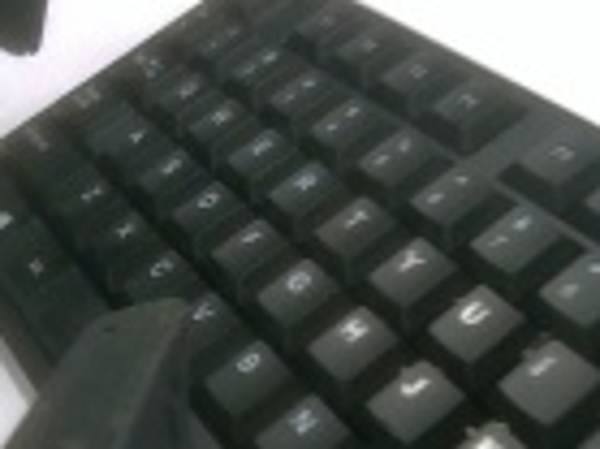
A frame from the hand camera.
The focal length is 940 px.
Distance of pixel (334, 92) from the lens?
Roughly 9.2in
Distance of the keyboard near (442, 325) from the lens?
Roughly 6.9in
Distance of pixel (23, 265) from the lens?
Roughly 8.9in
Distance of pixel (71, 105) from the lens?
Roughly 10.5in
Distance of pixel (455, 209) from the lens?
Roughly 7.6in
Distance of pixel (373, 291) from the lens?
Roughly 7.4in
